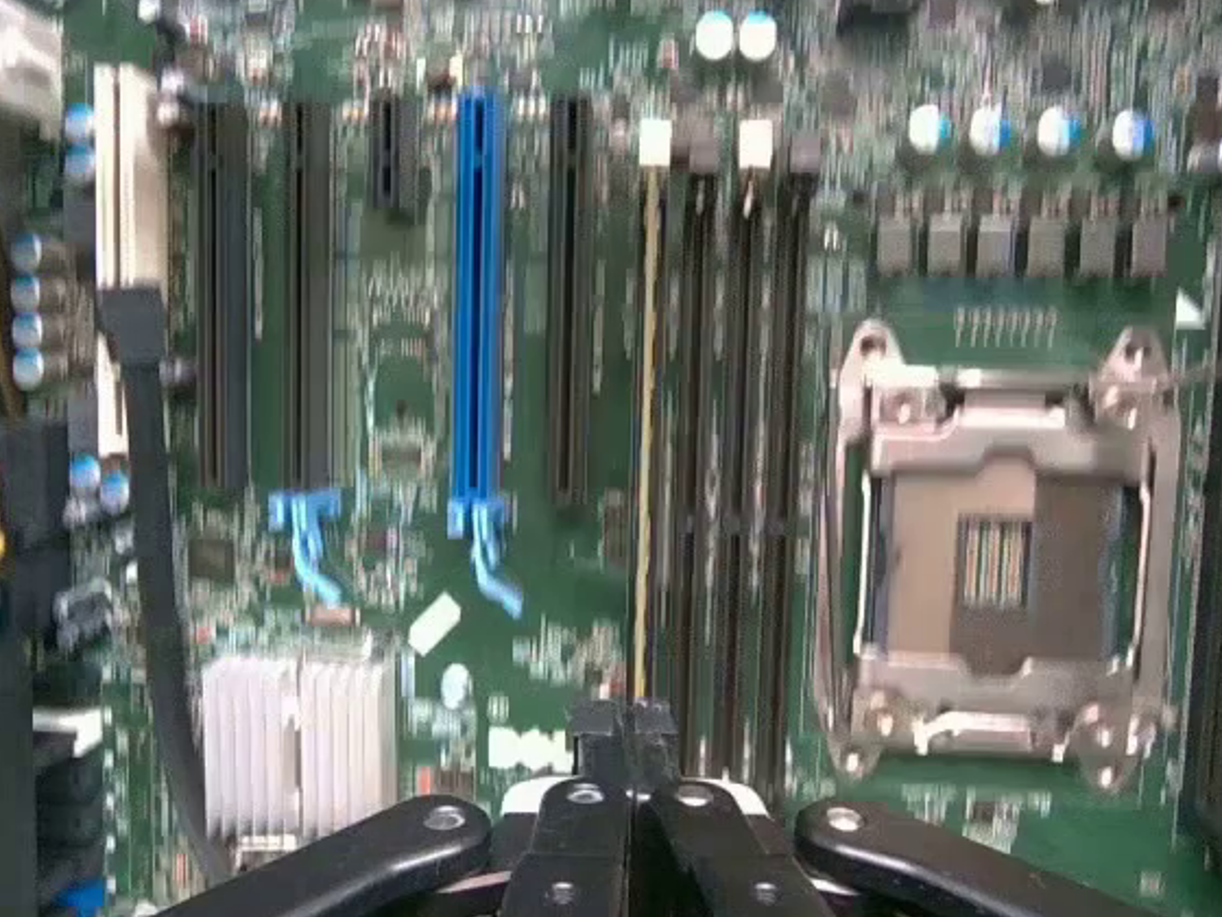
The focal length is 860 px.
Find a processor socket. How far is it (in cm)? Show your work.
Location: (998, 531)
Edge pixels: (988, 754), (1003, 372)
Apparent size = sqrt((1003 - 988)^2 + (754 - 372)^2) = 382 px
True size: about 8.5 cm
Depth = focal length * true size / apparent size = 860 * 8.5 / 382 = 19.1 cm
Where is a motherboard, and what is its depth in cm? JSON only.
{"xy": [697, 302], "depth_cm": 19.2}
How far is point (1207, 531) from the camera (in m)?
0.186
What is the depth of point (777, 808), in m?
0.196
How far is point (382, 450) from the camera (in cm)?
20.3
